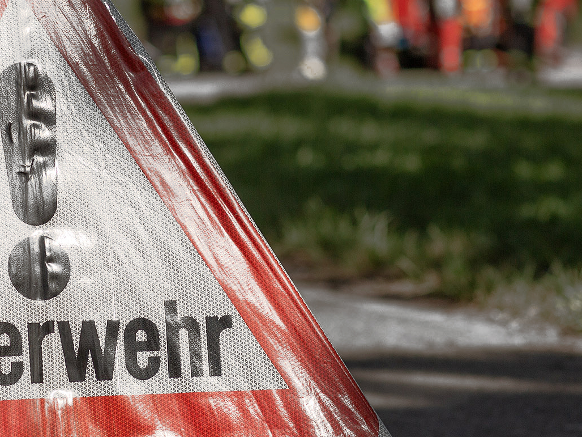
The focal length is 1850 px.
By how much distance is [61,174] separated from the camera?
3830 mm

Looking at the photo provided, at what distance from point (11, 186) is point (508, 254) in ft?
17.6

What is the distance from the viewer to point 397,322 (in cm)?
784

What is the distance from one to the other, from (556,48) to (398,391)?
988 inches

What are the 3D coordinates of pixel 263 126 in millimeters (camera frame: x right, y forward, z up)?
(-211, 14298, 706)

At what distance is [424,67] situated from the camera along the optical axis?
93.5ft

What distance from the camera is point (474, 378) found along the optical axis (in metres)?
6.66

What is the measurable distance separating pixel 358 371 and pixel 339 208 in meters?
3.65

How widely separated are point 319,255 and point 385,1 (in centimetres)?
1807

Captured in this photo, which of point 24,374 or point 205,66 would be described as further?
point 205,66

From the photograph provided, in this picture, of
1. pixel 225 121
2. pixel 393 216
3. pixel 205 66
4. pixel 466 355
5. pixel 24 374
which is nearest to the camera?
pixel 24 374

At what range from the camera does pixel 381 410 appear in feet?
20.0

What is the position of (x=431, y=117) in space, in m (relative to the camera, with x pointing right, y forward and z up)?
(1.11, 14.81, 0.80)

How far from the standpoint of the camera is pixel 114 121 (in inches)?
151

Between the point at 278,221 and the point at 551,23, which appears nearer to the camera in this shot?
the point at 278,221

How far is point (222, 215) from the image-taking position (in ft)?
12.6

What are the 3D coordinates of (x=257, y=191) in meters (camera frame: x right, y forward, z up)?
(-0.20, 10.97, 0.16)

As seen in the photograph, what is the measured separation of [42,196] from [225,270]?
0.41m

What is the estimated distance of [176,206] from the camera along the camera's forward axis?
3828 millimetres

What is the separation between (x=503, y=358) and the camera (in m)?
7.07

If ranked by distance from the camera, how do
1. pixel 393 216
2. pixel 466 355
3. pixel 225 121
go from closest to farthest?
pixel 466 355 < pixel 393 216 < pixel 225 121

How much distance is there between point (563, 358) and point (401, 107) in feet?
29.4
